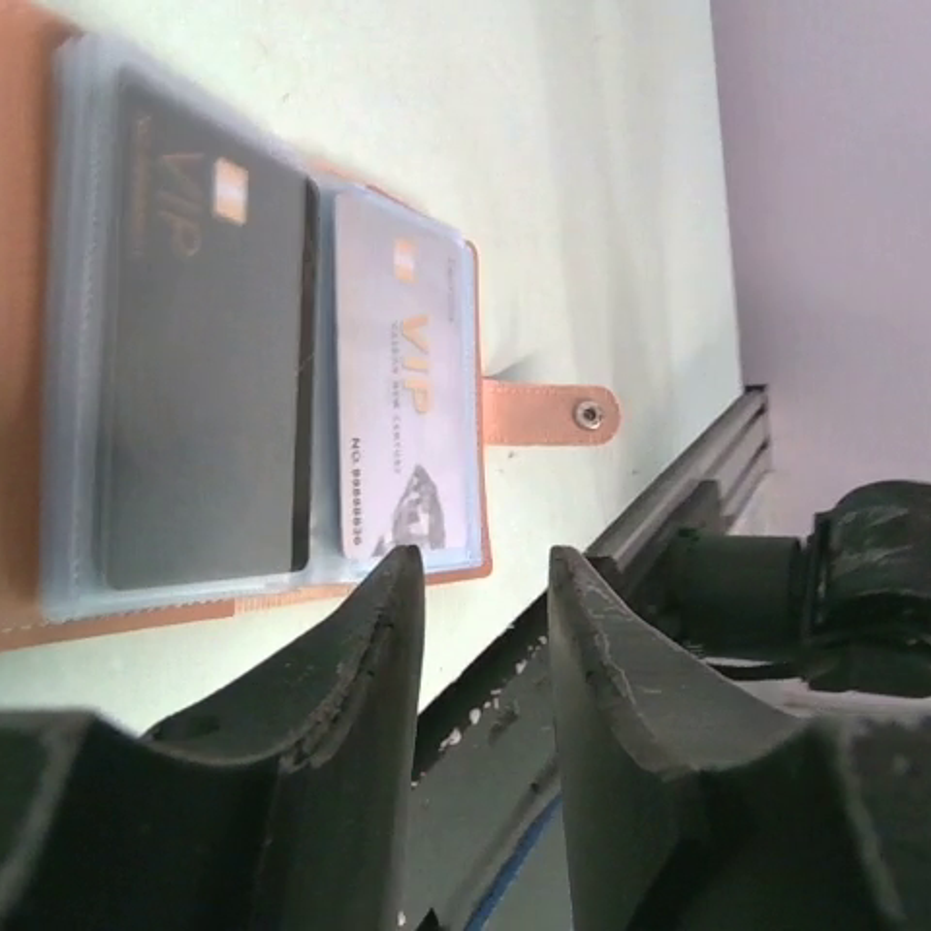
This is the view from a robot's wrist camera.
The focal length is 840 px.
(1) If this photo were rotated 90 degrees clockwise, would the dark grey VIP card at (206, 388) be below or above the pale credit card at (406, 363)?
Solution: above
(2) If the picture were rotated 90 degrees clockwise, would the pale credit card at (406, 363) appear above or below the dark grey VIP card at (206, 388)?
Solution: below
